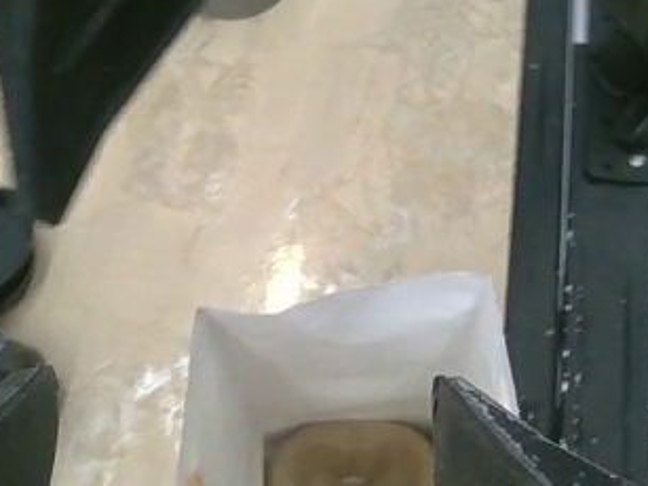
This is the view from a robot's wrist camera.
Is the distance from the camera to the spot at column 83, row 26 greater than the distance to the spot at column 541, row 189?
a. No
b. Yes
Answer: a
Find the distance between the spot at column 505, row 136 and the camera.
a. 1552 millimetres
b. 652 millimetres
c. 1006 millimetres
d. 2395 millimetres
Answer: b
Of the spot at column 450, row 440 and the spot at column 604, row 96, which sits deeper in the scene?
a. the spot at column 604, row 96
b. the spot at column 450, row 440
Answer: a
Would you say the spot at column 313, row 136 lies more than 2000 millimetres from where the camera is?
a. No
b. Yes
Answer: a
